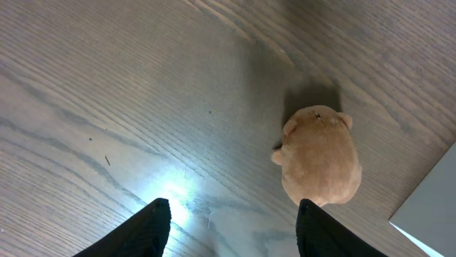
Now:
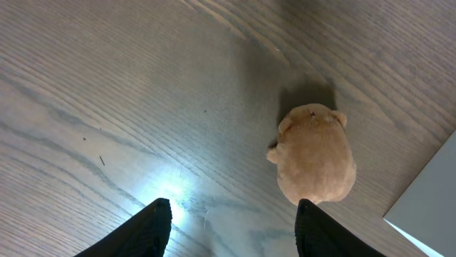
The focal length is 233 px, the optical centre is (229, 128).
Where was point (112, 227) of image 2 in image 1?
[116, 226]
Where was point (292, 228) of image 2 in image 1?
[294, 229]
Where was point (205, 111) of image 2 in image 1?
[210, 112]
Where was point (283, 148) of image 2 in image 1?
[288, 149]
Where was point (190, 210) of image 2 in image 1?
[194, 210]
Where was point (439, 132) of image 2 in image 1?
[446, 135]
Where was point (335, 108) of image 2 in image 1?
[341, 110]
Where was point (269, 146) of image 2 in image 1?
[274, 148]
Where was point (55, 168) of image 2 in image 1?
[61, 168]
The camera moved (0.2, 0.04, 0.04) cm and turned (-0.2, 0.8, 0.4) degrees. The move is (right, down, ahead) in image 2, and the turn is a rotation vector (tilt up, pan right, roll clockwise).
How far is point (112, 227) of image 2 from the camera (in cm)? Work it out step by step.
In image 1: (116, 226)
Lens distortion: small
With the camera's turn undone = (116, 226) rotated by (0.2, -0.8, -0.4) degrees = (113, 227)
Disparity in x = 113 - 112 = 1 px, too small to triangulate
Estimated depth: about 29.9 cm
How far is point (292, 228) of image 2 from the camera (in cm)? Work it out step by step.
In image 1: (294, 229)
Lens distortion: small
With the camera's turn undone = (294, 229) rotated by (0.2, -0.8, -0.4) degrees = (291, 227)
Disparity in x = 291 - 292 = -1 px, too small to triangulate
Estimated depth: about 30.6 cm
